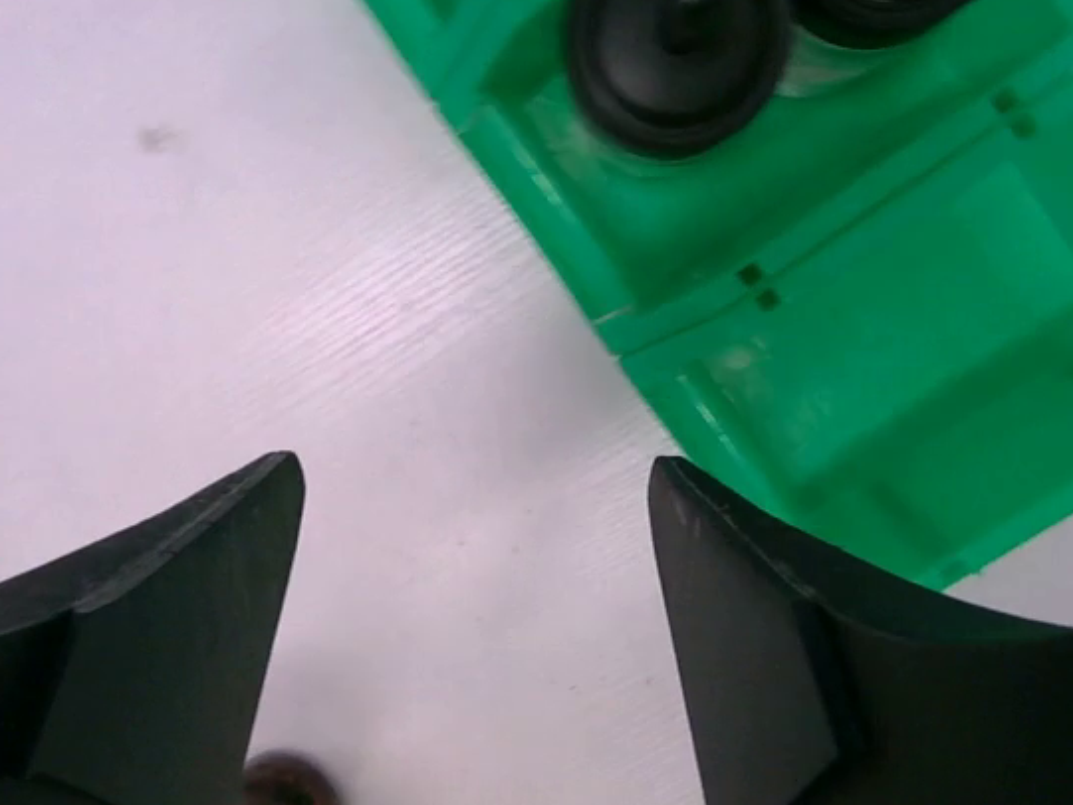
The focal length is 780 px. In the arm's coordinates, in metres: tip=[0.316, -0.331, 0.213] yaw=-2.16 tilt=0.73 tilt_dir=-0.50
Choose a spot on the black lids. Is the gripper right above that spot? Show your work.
Black lids: at (681, 32)
Where the gripper would land: (529, 351)
Error right in the picture ≈ 0.045 m
Error up in the picture ≈ 0.098 m
Picture right, in the arm's axes = (cos(yaw), sin(yaw)) = (cos(-2.16), sin(-2.16)) = (-0.556, -0.831)
Picture up, in the arm's axes = (-sin(yaw), cos(yaw)) = (0.831, -0.556)
Move = error right * picture right + error up * picture up = 0.045 * (-0.556, -0.831) + 0.098 * (0.831, -0.556) = (0.056, -0.092) m
Goal = tip + move = (0.316, -0.331) + (0.056, -0.092) = (0.372, -0.423) m
Distance to move = sqrt(0.056^2 + (-0.092)^2) = 0.108 m
Lined up (within 0.02 m)? 0.108 >= 0.02, so no
